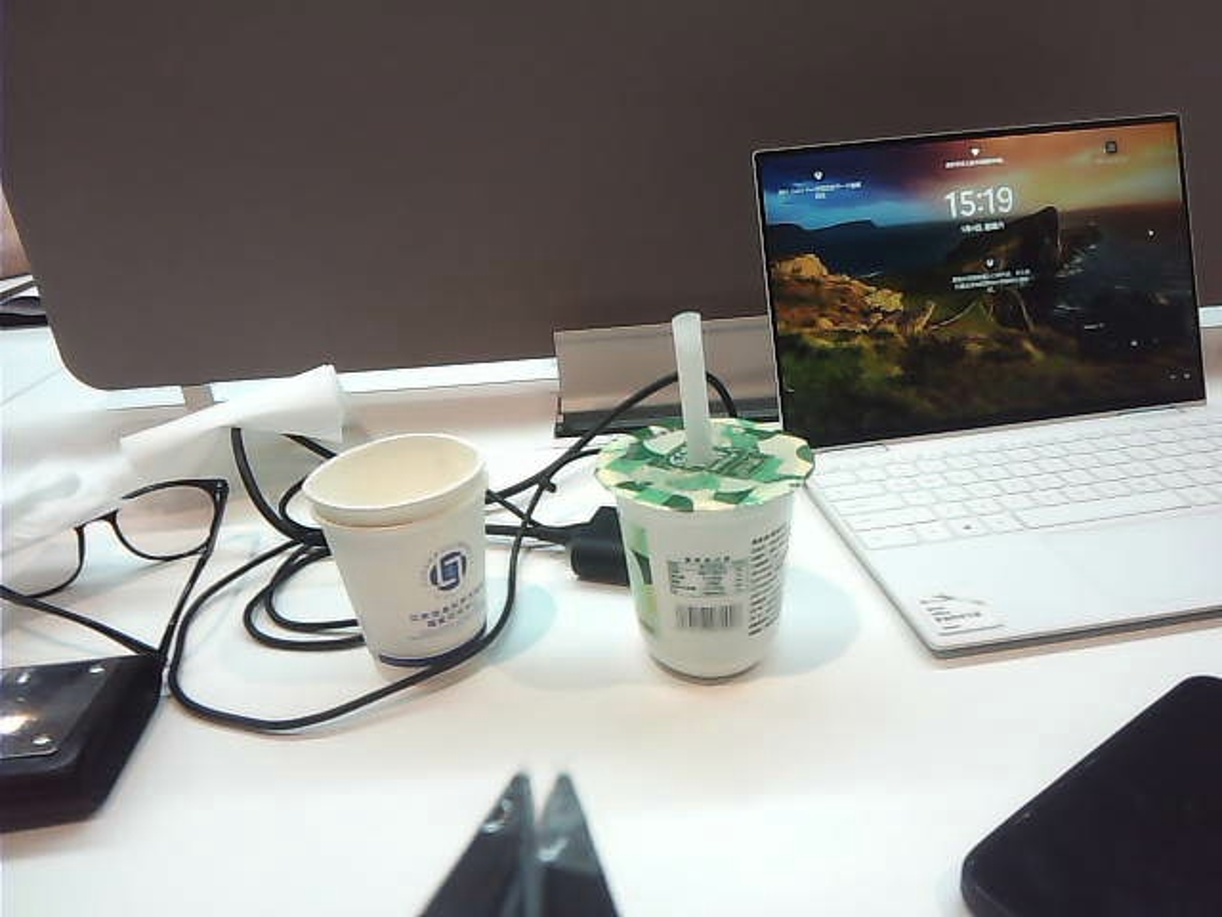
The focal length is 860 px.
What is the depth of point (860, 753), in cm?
33.1
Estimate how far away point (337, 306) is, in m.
0.727
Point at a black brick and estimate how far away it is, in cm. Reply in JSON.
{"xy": [58, 734], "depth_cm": 33.7}
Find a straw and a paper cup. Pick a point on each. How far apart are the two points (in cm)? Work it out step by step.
Straw: at (694, 392), depth ~ 34.2 cm
Paper cup: at (405, 545), depth ~ 35.2 cm
Offset across the image ~ 13.2 cm
Depth offset = 35.2 - 34.2 = 1.0 cm
Distance = sqrt(offset across the image**2 + depth offset**2) = sqrt(13.2**2 + 1.0**2) = 13.2 cm
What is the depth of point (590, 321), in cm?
73.7
